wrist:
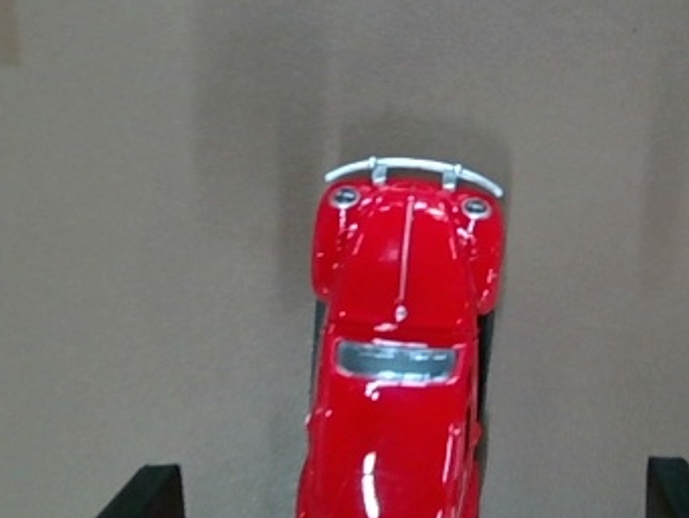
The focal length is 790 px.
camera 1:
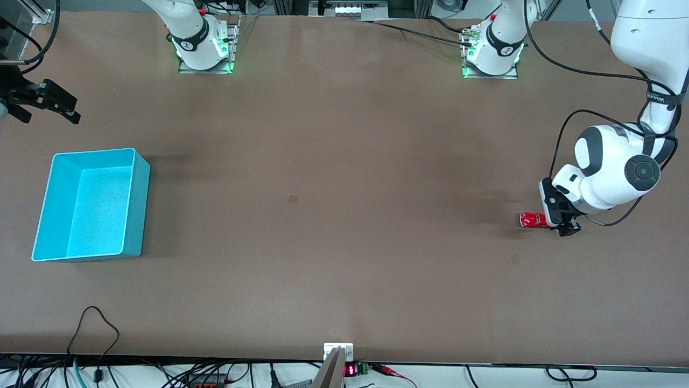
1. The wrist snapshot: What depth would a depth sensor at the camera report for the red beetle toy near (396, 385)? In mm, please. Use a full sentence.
In camera coordinates, the red beetle toy near (396, 385) has a depth of 177 mm.
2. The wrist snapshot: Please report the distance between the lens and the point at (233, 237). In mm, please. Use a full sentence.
The picture puts the point at (233, 237) at a depth of 205 mm.
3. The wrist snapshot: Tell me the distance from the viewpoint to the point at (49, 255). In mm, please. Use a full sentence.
The depth at the point at (49, 255) is 212 mm.
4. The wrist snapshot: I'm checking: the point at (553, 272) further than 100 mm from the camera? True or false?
True
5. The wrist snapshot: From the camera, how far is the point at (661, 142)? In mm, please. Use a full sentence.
The depth of the point at (661, 142) is 186 mm.
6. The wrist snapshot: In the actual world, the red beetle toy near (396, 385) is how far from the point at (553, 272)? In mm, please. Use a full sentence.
The segment joining the red beetle toy near (396, 385) and the point at (553, 272) has a length of 52 mm.
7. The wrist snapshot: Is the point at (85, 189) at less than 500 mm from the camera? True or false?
True
